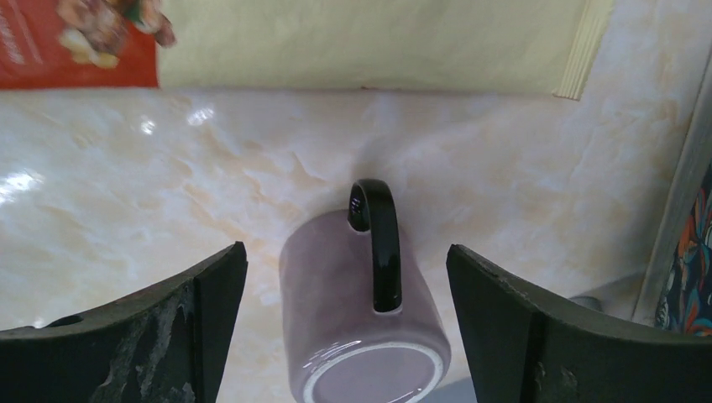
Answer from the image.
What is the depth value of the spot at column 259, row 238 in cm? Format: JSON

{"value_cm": 22.3}

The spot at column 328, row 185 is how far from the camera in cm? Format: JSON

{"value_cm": 21.1}

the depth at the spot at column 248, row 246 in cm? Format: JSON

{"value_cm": 22.5}

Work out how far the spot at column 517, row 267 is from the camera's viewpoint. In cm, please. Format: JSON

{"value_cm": 28.5}

